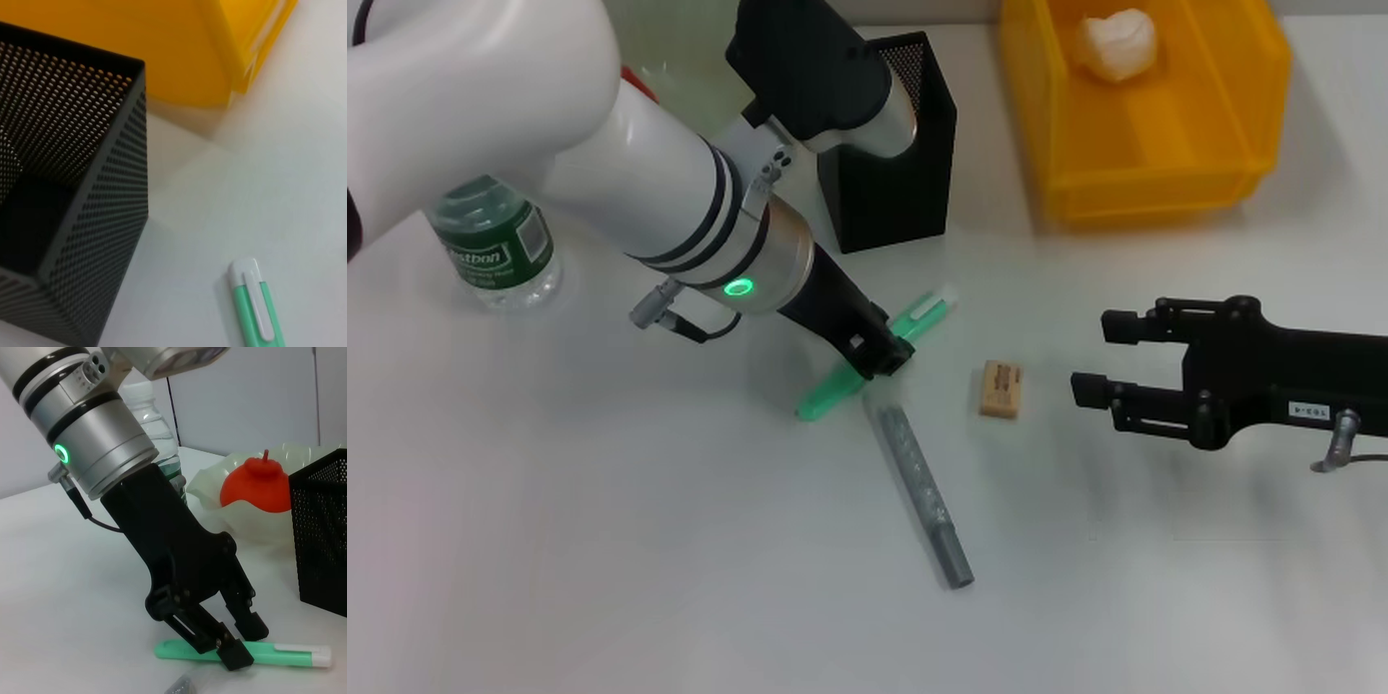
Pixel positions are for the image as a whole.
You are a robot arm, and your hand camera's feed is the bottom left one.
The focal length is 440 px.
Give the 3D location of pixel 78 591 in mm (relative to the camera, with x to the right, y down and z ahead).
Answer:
(-97, 72, 452)

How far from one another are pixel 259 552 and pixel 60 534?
286mm

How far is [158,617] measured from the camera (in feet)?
0.891

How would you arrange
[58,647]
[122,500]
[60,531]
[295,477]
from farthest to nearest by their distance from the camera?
1. [60,531]
2. [58,647]
3. [295,477]
4. [122,500]

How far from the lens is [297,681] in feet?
0.925

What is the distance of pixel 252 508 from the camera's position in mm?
421

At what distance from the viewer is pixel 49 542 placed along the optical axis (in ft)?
1.927

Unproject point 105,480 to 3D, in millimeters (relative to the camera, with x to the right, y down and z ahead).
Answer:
(-41, -24, 266)

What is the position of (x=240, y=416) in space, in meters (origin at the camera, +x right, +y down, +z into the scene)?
(0.115, -0.179, 0.747)

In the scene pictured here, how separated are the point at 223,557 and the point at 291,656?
0.263 ft

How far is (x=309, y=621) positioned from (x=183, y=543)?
5.31 inches

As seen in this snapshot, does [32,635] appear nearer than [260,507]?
Yes

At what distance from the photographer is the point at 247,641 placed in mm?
316

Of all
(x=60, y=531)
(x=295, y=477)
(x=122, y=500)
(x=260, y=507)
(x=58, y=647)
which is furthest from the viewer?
(x=60, y=531)

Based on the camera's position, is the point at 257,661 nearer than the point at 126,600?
Yes

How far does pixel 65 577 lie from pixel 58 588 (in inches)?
0.88

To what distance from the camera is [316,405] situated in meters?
0.592

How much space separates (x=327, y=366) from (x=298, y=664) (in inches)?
16.21

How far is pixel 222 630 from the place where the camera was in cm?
27.9

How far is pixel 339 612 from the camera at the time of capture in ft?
1.091

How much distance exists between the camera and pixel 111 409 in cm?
27.0

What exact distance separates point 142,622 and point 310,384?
40.4cm
